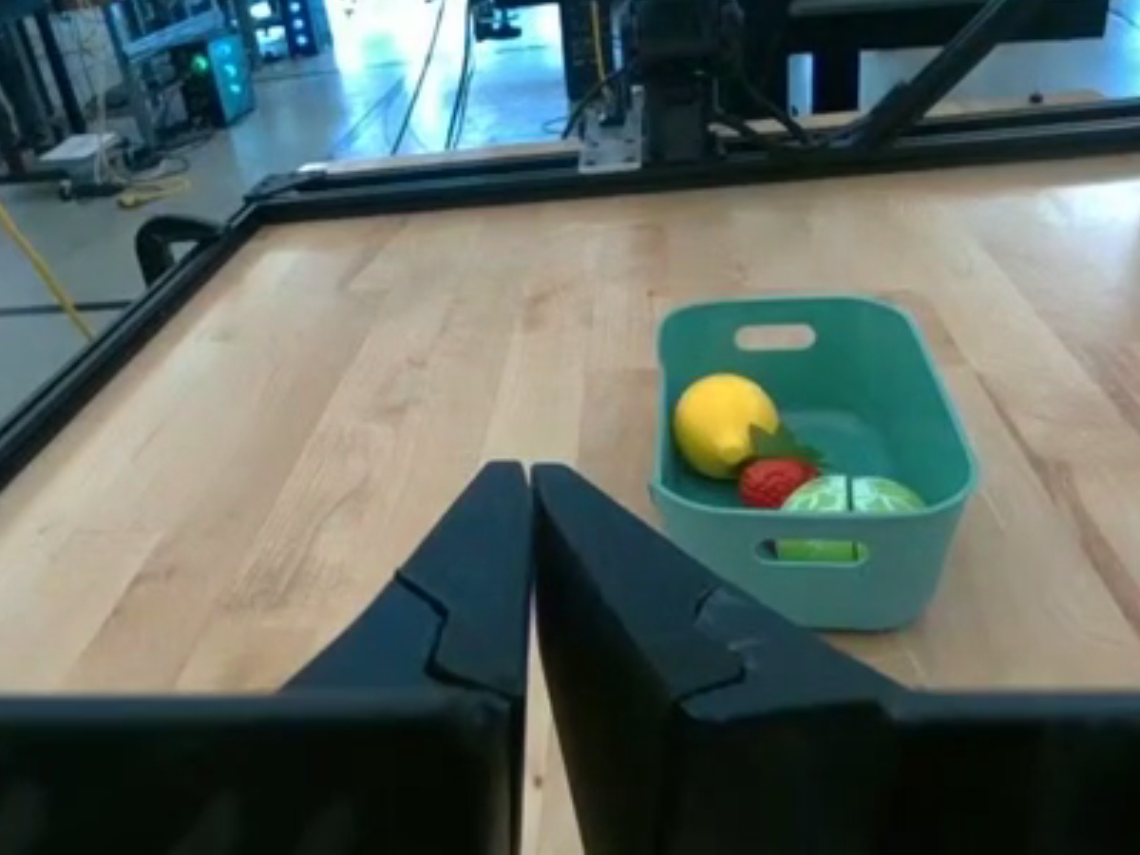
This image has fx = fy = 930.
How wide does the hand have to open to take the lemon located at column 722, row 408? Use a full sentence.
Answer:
The width of the lemon located at column 722, row 408 is 3.6 centimetres.
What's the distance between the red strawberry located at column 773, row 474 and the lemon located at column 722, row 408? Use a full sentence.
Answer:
The direct distance between the red strawberry located at column 773, row 474 and the lemon located at column 722, row 408 works out to 3.7 centimetres.
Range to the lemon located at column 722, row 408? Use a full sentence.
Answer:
The distance from the camera to the lemon located at column 722, row 408 is 37.0 centimetres.
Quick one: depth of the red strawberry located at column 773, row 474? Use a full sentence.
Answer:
From the viewpoint of this photo, the red strawberry located at column 773, row 474 is 34.4 centimetres away.
